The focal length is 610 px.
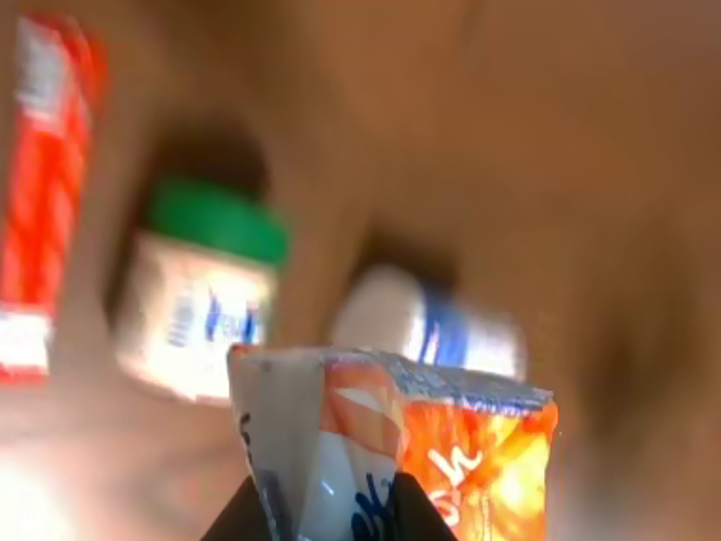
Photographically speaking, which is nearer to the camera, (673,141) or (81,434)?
(81,434)

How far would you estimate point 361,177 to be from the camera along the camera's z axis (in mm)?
354

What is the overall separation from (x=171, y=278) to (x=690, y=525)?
608 millimetres

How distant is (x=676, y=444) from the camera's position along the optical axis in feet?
1.907

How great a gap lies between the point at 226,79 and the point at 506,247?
219 mm

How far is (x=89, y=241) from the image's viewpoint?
0.915 ft

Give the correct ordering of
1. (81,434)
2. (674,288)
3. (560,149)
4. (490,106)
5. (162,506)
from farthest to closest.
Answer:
1. (674,288)
2. (560,149)
3. (490,106)
4. (162,506)
5. (81,434)

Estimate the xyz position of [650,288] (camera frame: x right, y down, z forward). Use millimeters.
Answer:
(239, 15, 518)

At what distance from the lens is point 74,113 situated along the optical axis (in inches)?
10.48

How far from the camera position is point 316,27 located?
0.325 m

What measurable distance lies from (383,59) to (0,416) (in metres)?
0.271

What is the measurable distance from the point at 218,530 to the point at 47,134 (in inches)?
9.50

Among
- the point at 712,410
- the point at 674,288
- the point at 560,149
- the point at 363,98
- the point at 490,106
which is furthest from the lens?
the point at 712,410

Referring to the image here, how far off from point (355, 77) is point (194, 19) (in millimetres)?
93

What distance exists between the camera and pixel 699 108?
0.514 metres

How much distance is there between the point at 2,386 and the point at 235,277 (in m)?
0.124

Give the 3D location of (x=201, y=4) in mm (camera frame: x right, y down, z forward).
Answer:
(-77, -127, 291)

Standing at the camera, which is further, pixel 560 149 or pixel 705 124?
pixel 705 124

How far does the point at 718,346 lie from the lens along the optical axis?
59.1 cm

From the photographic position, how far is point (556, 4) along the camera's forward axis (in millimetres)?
414

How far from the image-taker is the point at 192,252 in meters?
0.245

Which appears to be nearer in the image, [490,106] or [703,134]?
[490,106]

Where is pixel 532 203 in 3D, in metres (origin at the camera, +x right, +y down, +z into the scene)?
(0.117, -0.046, 0.430)
